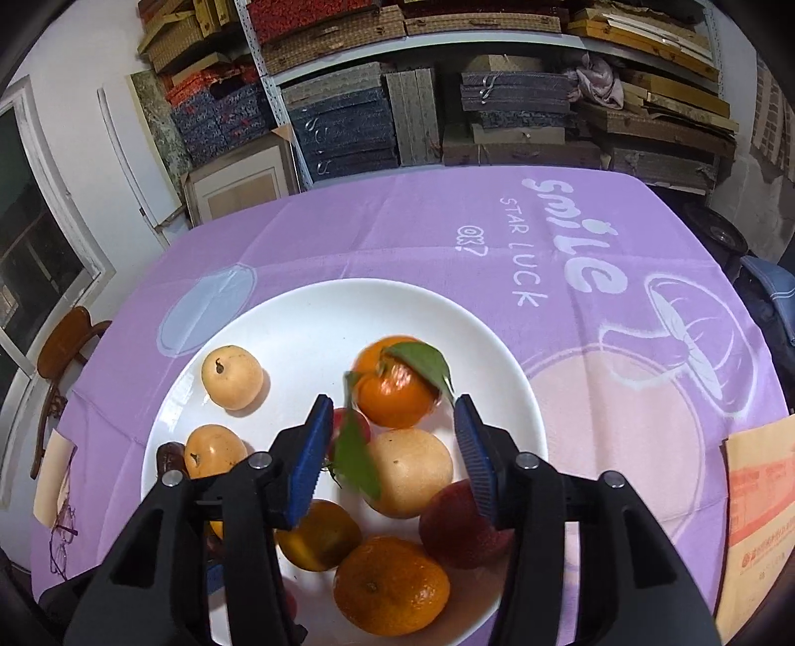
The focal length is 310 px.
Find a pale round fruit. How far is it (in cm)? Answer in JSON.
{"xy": [412, 463], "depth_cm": 12.5}
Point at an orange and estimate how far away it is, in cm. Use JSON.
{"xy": [390, 393], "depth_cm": 14.4}
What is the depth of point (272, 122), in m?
1.00
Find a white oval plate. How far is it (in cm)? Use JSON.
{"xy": [307, 335], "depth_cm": 22.6}
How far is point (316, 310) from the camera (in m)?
0.23
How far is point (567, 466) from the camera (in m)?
0.14
